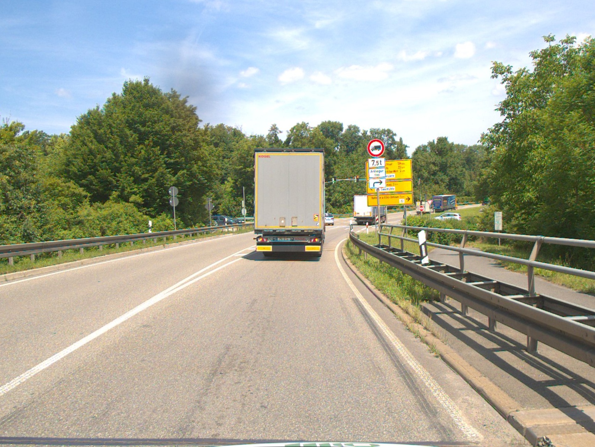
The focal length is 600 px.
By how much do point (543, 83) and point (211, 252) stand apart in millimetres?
14945

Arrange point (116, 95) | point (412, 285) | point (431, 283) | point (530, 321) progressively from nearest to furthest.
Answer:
point (530, 321), point (431, 283), point (412, 285), point (116, 95)

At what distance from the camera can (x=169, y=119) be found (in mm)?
43546

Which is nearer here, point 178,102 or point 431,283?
point 431,283

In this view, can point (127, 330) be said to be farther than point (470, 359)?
Yes

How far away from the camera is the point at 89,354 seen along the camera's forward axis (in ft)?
22.2

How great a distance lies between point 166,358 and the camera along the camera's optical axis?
22.1 feet

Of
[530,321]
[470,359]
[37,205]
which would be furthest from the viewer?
[37,205]

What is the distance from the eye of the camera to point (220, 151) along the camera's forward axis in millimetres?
50773

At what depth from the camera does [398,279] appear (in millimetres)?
12312

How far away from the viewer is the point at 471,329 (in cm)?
782

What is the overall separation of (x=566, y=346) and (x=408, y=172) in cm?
3488

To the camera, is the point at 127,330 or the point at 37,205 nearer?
the point at 127,330

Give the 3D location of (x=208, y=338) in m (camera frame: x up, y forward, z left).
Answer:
(-1.43, 7.90, 1.17)

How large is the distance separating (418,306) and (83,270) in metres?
11.8

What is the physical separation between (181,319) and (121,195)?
3353cm

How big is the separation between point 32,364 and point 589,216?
14187 millimetres

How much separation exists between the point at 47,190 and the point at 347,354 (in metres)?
22.1

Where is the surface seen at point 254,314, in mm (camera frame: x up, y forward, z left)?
(-1396, 9719, 687)

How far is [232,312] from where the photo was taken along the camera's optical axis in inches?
388

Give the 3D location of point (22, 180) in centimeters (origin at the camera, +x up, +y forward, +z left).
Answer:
(159, 2306, 1056)

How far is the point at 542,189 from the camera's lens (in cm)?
1846

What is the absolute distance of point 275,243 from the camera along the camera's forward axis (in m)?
22.7
